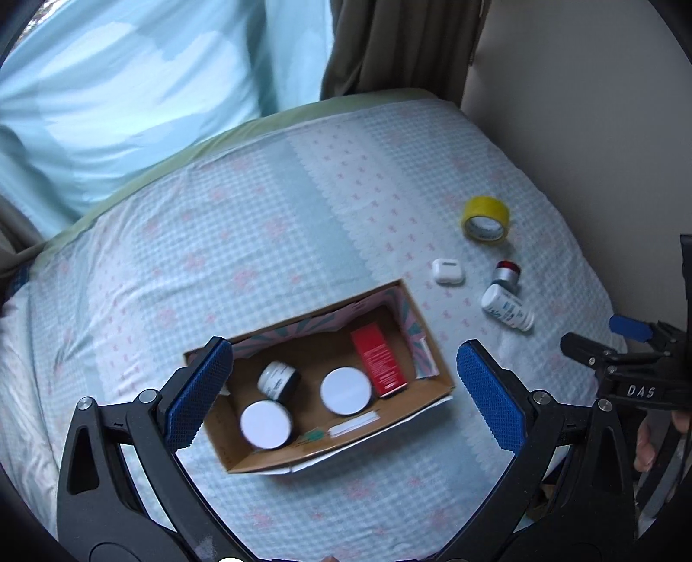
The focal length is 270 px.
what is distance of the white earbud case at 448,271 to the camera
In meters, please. about 0.445 meters
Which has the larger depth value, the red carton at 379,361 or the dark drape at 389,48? the dark drape
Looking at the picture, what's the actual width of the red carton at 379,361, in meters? about 0.045 meters
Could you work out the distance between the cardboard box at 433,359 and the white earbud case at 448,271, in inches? about 7.0 inches
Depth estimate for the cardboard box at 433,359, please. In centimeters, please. about 32.5 centimeters
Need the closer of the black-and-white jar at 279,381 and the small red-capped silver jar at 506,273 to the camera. the black-and-white jar
